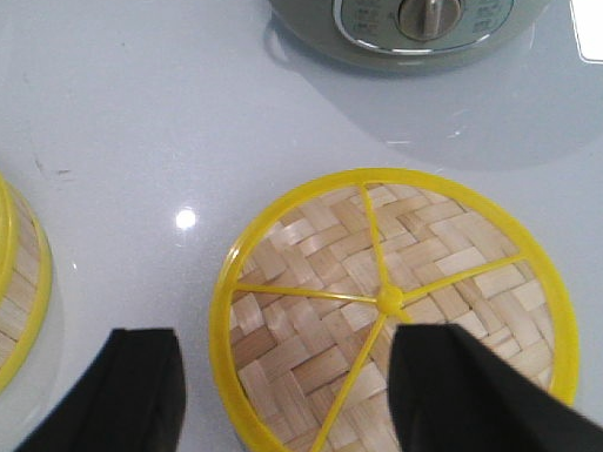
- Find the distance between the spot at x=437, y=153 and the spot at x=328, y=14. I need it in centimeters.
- The vector from the spot at x=437, y=153 to the spot at x=328, y=14 has a length of 13.1cm.
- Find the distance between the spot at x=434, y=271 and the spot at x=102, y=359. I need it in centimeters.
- The vector from the spot at x=434, y=271 to the spot at x=102, y=359 has a length of 28.5cm.
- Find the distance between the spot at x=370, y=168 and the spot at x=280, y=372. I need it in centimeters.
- The vector from the spot at x=370, y=168 to the spot at x=280, y=372 has a length of 16.1cm.
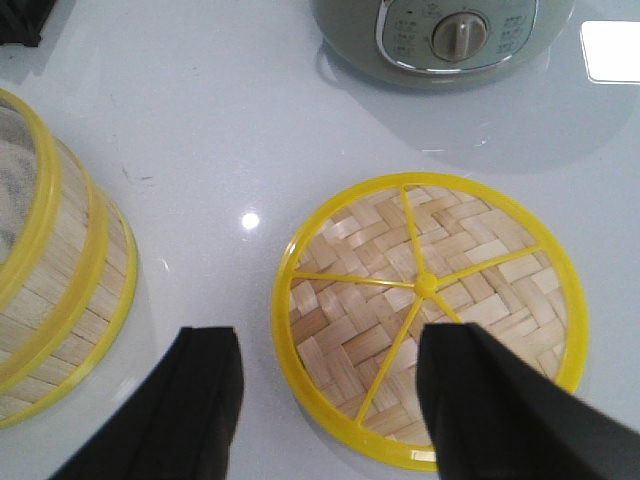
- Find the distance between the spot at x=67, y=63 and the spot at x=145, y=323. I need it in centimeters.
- The vector from the spot at x=67, y=63 to the spot at x=145, y=323 has a length of 31.5cm.
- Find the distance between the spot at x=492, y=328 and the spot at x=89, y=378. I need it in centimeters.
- The vector from the spot at x=492, y=328 to the spot at x=89, y=378 has a length of 29.0cm.
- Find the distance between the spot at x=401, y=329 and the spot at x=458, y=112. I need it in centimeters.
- The vector from the spot at x=401, y=329 to the spot at x=458, y=112 has a length of 23.0cm.
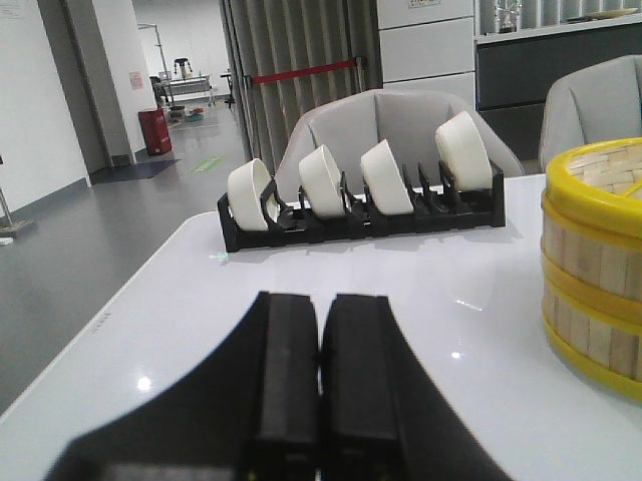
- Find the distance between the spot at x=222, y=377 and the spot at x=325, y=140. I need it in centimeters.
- The vector from the spot at x=222, y=377 to the spot at x=325, y=140 has a length of 98.6cm.
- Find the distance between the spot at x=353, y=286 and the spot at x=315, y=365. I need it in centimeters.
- The vector from the spot at x=353, y=286 to the spot at x=315, y=365 has a length of 49.0cm.
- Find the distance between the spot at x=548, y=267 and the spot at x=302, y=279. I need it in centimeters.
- The vector from the spot at x=548, y=267 to the spot at x=302, y=279 has a length of 29.5cm.
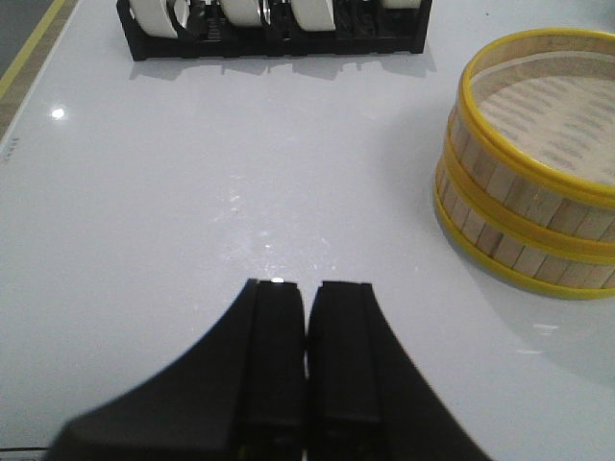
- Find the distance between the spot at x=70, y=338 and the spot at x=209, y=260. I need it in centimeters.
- The vector from the spot at x=70, y=338 to the spot at x=209, y=260 has a length of 12.8cm.
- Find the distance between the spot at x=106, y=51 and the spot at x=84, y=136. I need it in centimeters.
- The vector from the spot at x=106, y=51 to the spot at x=84, y=136 has a length of 18.2cm.
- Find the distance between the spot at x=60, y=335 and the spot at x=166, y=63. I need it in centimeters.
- The vector from the spot at x=60, y=335 to the spot at x=166, y=63 has a length of 39.6cm.
